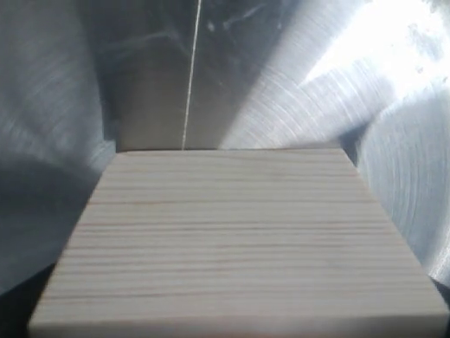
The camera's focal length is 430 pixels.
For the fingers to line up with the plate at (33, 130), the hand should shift 6.4 cm left.
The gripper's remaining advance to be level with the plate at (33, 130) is 3.5 cm.
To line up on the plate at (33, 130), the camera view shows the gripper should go up.
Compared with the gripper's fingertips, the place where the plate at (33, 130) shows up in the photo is higher.
